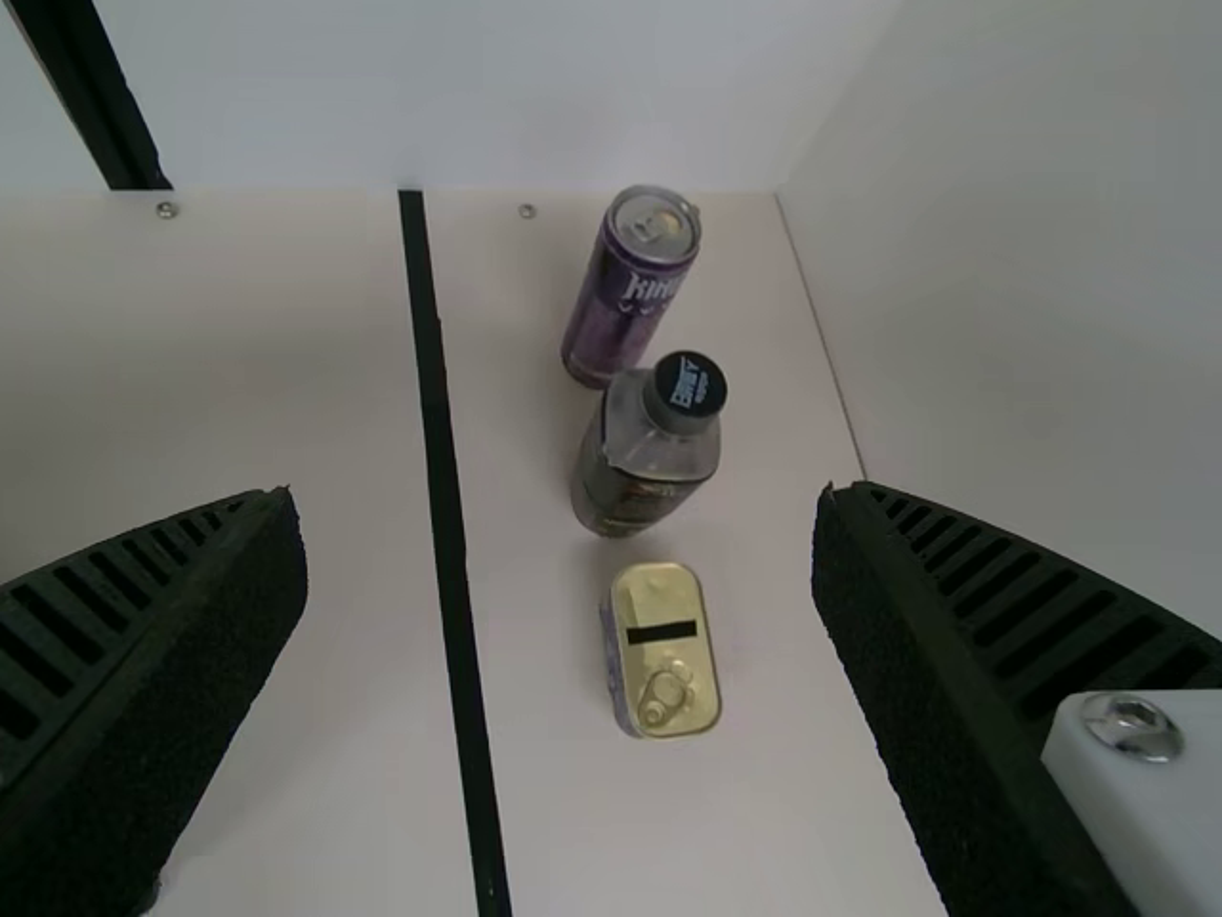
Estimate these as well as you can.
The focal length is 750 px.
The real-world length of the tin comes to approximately 9.8 centimetres.
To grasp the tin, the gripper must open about 6.2 centimetres.
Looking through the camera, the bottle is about 39.1 centimetres away.
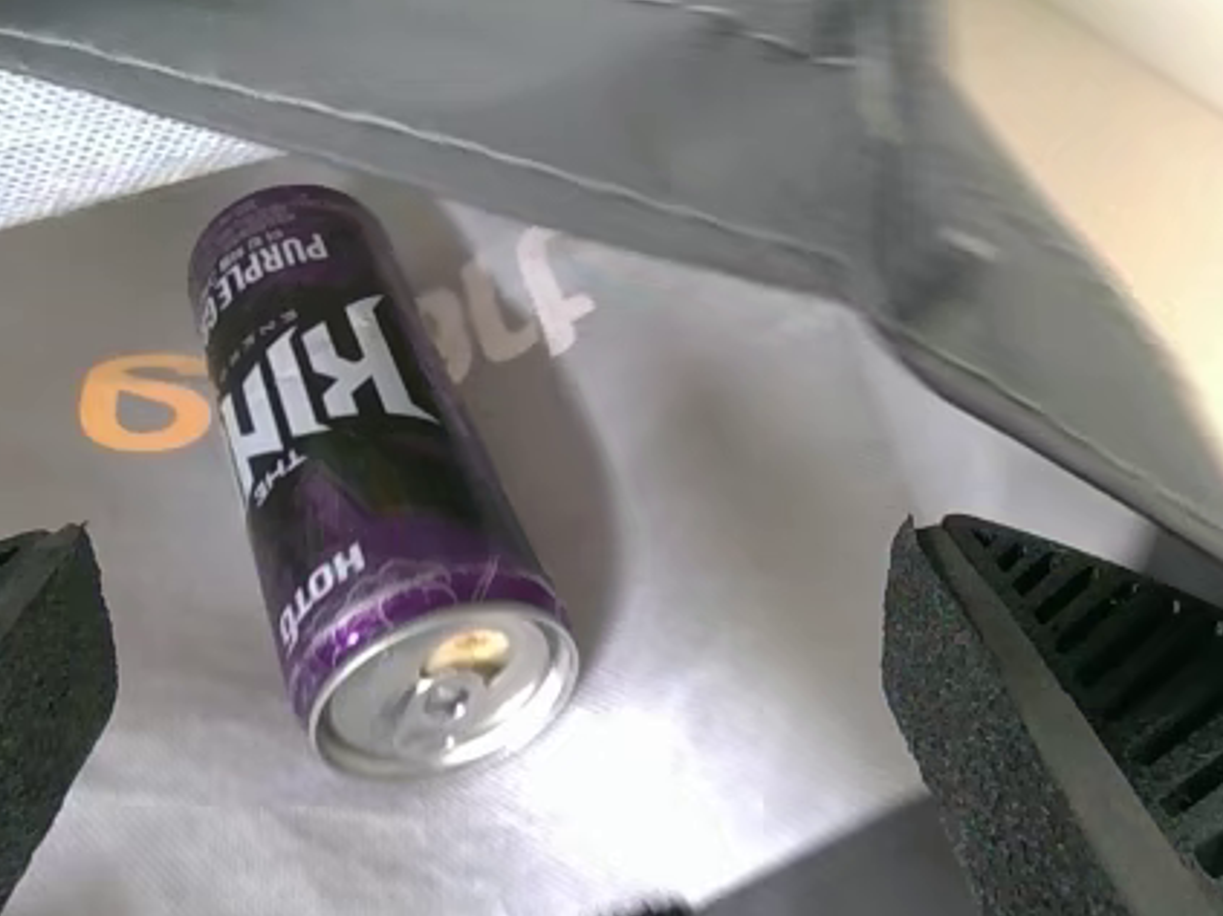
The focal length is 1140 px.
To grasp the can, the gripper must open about 5.4 centimetres.
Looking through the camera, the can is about 24.1 centimetres away.
